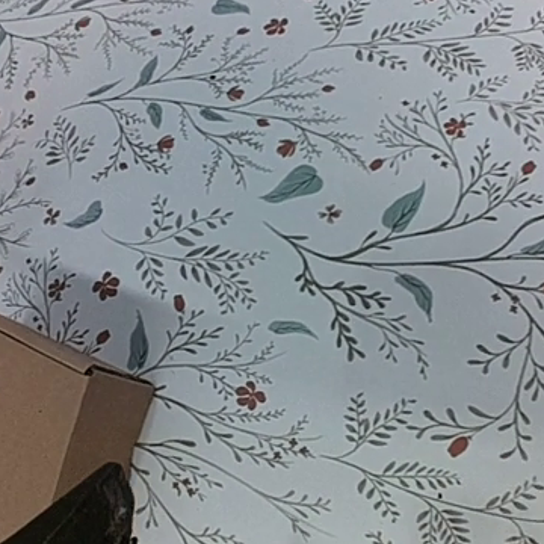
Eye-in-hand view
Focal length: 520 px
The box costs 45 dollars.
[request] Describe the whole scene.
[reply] A pale surface printed with grey-green leaves, thin branches and small red flowers fills most of the view. A plain brown box sits at the lower left, with a dark gripper tip in front of it and a shadow falling on the surface beside it.
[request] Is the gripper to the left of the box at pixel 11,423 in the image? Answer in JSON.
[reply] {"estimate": false}
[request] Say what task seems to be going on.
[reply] Possibly handling a brown box
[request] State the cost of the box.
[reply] 45 dollars
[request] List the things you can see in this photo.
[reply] A brown box, a black gripper tip and a pale surface with a leaf and flower pattern.
